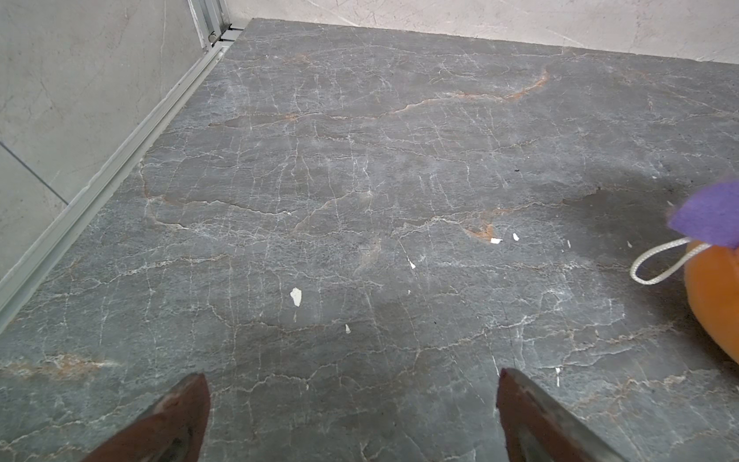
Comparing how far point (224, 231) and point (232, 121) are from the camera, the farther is point (232, 121).
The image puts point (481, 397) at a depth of 15 cm.
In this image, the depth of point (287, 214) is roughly 20 cm.
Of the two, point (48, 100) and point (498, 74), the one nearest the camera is point (48, 100).
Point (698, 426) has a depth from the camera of 15 cm.
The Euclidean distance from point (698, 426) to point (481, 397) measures 10 cm.
